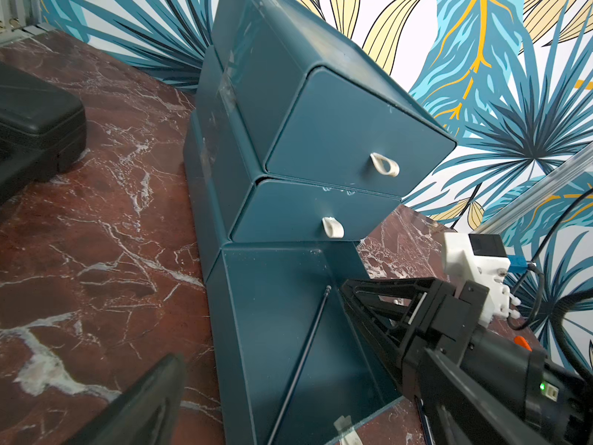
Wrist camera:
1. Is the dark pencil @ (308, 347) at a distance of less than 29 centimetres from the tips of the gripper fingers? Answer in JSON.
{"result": true}
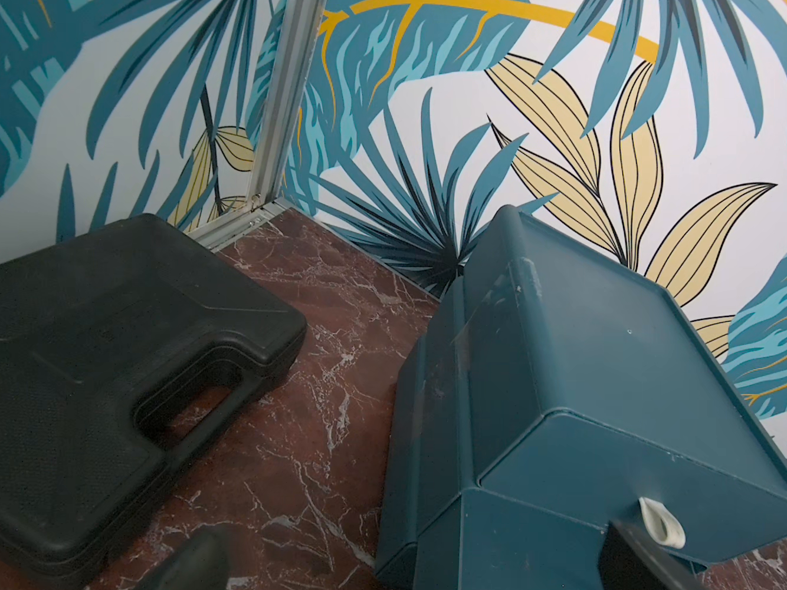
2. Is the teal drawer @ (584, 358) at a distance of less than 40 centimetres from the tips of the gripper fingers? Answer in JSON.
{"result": true}
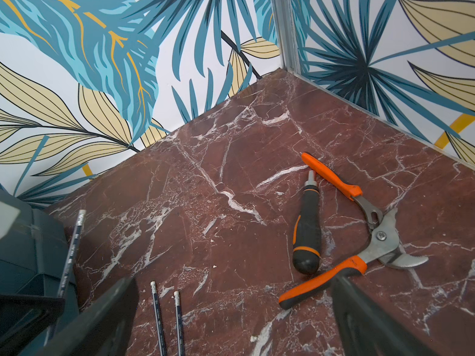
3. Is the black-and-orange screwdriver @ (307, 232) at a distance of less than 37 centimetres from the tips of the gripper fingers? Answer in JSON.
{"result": true}
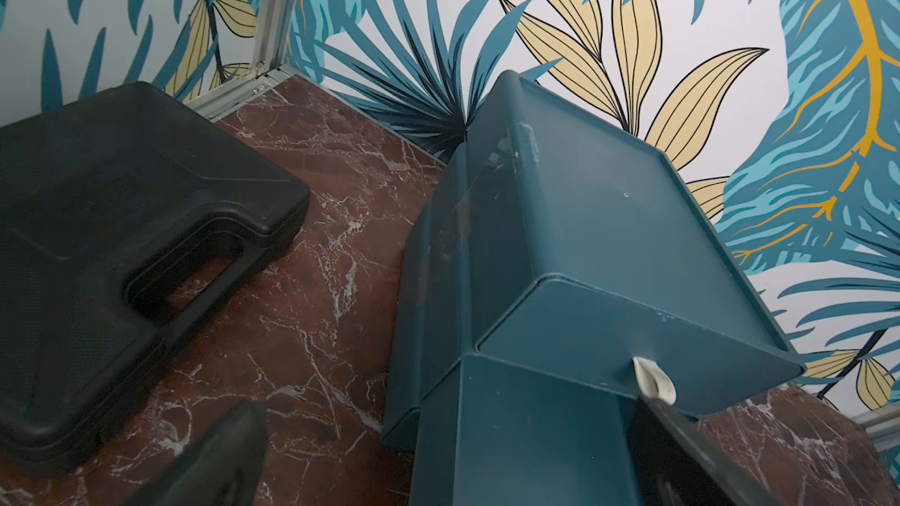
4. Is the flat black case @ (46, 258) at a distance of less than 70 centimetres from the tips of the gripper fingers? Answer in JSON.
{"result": true}
